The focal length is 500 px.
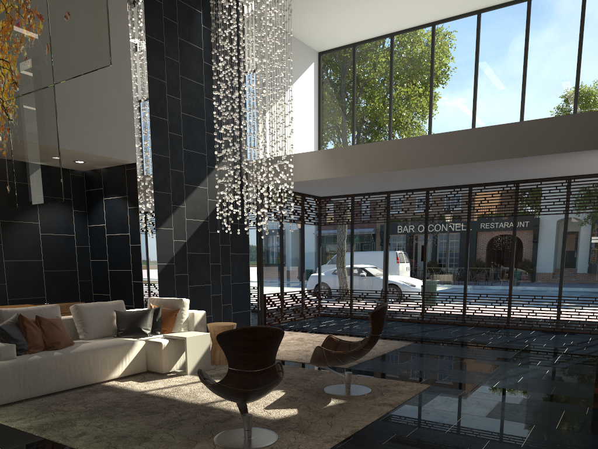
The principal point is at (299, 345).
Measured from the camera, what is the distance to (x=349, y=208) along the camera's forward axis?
450 inches

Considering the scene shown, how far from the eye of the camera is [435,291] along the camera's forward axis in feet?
34.9

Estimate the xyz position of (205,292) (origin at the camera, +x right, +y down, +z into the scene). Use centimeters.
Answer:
(-166, -94, 898)

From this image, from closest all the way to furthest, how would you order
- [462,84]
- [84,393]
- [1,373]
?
1. [1,373]
2. [84,393]
3. [462,84]

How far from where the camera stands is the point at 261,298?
10279 millimetres

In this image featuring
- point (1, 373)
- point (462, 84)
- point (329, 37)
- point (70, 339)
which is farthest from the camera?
point (329, 37)

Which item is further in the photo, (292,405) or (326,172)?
(326,172)

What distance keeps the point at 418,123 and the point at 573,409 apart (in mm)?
7696

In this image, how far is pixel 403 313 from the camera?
1107 centimetres

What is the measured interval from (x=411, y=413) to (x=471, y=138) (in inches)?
202

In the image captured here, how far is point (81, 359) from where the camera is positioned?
17.5ft

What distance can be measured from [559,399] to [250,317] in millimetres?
6351

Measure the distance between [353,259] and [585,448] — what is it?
27.6 feet

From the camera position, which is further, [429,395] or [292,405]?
[429,395]

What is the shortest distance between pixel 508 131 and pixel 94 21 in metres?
6.65

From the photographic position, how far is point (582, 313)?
9.19m

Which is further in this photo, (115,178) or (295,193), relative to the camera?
(295,193)

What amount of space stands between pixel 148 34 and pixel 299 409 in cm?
637

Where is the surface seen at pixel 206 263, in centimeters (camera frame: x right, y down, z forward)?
(-164, -145, 893)

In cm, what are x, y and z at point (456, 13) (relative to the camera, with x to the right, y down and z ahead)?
(299, -628, 954)

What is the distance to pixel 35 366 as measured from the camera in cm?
493

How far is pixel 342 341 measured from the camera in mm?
5479

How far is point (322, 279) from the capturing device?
12095 millimetres
